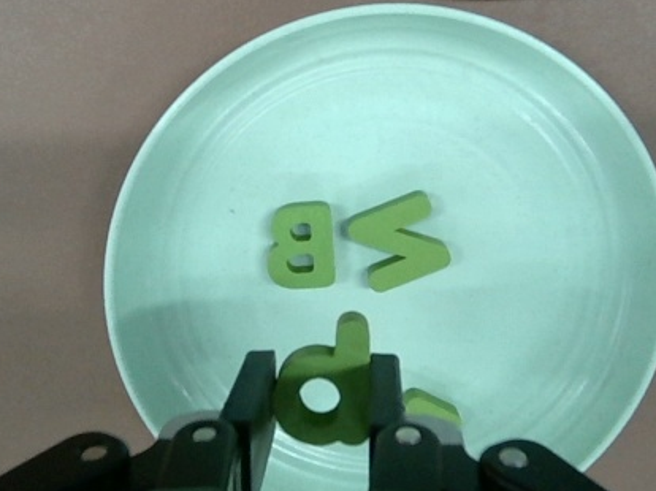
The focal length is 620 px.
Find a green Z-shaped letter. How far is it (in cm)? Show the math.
Pixel: (420, 255)
Edge pixels: (383, 205), (414, 280)
Apparent size = sqrt((414 - 383)^2 + (280 - 205)^2) = 81 px
Physical size: about 3.0 cm
Depth = focal length * physical size / apparent size = 620 * 3.0 / 81 = 23.0 cm
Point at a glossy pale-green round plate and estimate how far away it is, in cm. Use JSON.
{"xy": [357, 108], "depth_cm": 21.9}
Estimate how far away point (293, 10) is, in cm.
21.8
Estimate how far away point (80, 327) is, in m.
0.235
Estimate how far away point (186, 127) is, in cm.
20.4
